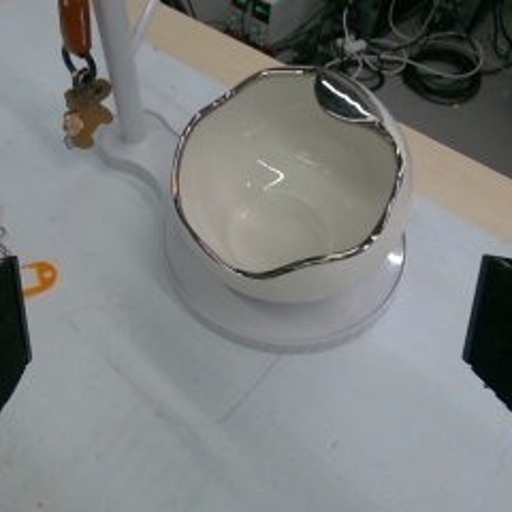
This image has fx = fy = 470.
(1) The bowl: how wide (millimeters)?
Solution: about 121 mm
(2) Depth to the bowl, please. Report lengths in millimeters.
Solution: about 316 mm
